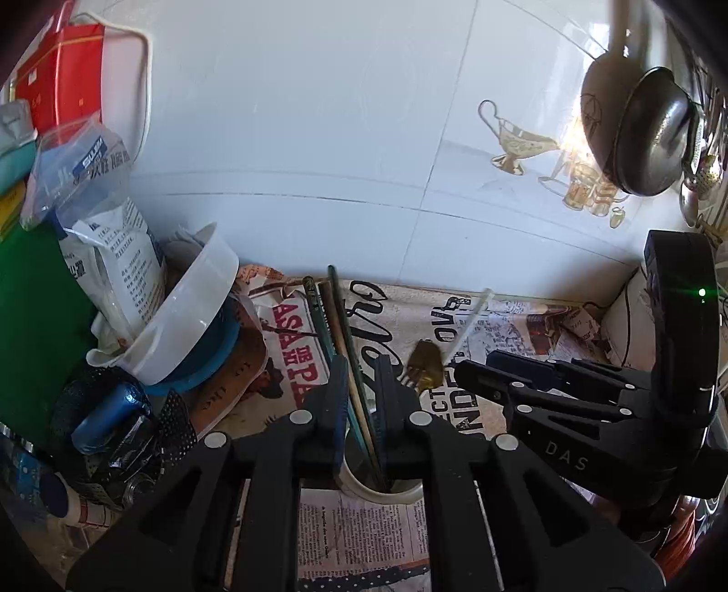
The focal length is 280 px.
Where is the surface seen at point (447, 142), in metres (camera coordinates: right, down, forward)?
(0.091, -0.167, 0.269)

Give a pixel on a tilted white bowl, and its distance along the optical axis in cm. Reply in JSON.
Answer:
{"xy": [182, 333], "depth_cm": 19.1}

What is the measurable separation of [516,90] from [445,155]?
0.405 ft

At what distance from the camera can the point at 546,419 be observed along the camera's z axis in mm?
86

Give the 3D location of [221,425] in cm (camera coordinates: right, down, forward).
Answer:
(-16.3, 15.1, 26.4)

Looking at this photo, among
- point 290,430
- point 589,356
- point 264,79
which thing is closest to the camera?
point 290,430

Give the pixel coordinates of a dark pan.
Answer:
(646,132)

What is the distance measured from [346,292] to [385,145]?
0.195m

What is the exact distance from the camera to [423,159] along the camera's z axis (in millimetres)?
284

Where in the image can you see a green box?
(31, 319)

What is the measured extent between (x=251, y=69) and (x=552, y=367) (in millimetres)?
359

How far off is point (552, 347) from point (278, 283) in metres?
0.492

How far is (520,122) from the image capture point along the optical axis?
0.246 meters

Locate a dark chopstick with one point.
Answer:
(339, 309)

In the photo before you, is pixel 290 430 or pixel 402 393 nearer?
pixel 290 430

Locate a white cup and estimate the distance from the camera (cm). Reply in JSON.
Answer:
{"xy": [353, 477], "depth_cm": 17.9}

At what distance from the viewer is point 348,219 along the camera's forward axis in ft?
1.097

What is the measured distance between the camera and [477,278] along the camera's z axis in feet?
1.371

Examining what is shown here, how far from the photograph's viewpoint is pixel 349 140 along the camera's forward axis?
265 millimetres

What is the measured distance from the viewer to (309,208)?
32.0 centimetres

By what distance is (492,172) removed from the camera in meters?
0.295

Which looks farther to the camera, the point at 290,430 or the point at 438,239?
the point at 438,239
